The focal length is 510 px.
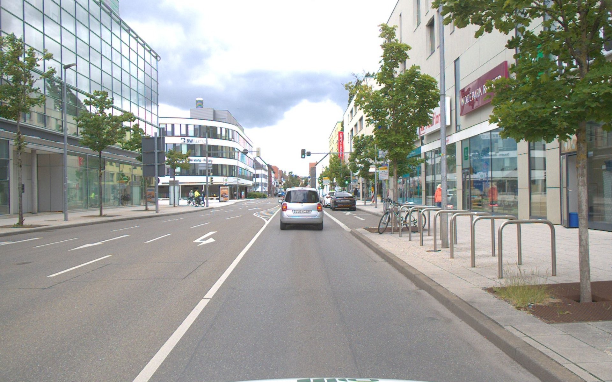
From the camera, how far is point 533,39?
6481 mm

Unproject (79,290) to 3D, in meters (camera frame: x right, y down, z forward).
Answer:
(-3.62, 1.53, 8.04)

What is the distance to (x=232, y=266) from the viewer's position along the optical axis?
33.1 ft

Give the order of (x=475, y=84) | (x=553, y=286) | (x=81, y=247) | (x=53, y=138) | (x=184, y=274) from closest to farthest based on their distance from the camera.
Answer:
(x=553, y=286) < (x=184, y=274) < (x=81, y=247) < (x=475, y=84) < (x=53, y=138)

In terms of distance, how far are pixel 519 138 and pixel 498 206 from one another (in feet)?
66.1

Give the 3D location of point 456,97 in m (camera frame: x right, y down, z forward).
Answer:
(7.95, -4.73, 28.13)

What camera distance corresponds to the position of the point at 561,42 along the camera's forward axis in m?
6.60

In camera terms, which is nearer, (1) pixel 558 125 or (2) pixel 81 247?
(1) pixel 558 125

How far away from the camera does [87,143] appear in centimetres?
3142

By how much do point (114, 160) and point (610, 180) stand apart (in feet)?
132

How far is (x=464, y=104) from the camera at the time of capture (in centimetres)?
2547

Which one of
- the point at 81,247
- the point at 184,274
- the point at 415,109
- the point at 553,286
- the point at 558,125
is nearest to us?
the point at 558,125

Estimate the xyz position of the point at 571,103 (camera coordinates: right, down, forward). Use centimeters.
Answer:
(311, -96, 614)

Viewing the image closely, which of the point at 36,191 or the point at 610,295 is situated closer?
the point at 610,295

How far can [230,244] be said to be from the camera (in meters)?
14.2

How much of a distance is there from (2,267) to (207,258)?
4.49 m

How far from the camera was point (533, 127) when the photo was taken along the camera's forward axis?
6.25m

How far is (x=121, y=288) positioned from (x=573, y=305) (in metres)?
6.42

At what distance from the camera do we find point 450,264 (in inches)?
376

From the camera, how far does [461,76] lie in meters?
26.6

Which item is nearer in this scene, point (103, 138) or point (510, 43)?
point (510, 43)

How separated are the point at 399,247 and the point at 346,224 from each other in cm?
996

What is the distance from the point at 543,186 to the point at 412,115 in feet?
18.5
